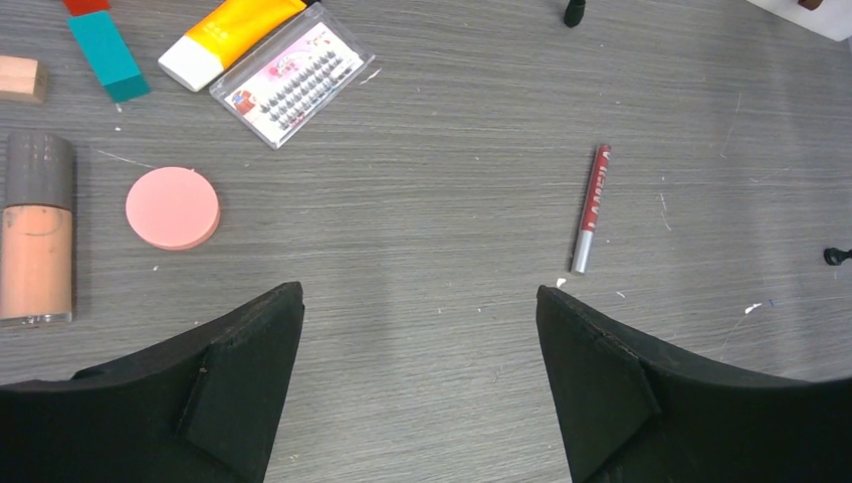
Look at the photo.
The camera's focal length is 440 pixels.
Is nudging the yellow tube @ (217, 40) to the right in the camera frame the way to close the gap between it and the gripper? Yes.
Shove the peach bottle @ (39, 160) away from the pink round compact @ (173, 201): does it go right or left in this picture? Left.
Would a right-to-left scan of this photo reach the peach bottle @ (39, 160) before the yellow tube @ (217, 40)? No.
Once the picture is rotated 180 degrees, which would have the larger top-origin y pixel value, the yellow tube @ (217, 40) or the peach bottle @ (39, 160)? The yellow tube.
